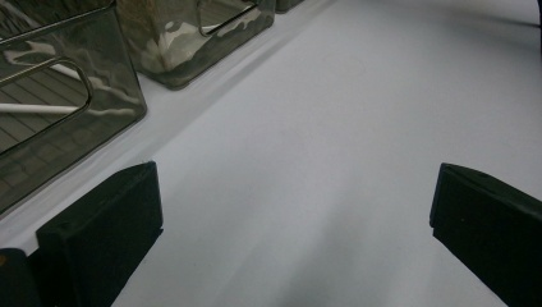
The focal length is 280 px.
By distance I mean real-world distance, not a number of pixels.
What is the distance between pixel x=465, y=129 and pixel x=87, y=73, measured point to point? Answer: Approximately 26.4 centimetres.
please estimate depth for pixel x=123, y=88 Answer: Approximately 17.5 centimetres.
What's the z-distance of pixel x=279, y=149 from the camera? Answer: Approximately 19.2 centimetres.
Estimate the distance between the camera and pixel x=465, y=129. Answer: Approximately 21.7 centimetres.
At what distance from the camera does pixel x=303, y=256 appear? Answer: Approximately 14.7 centimetres.
Estimate the distance between the camera and pixel x=87, y=73. Answer: Approximately 15.0 centimetres.
For this image, determine the depth of pixel x=168, y=204. Answer: Approximately 16.1 centimetres.
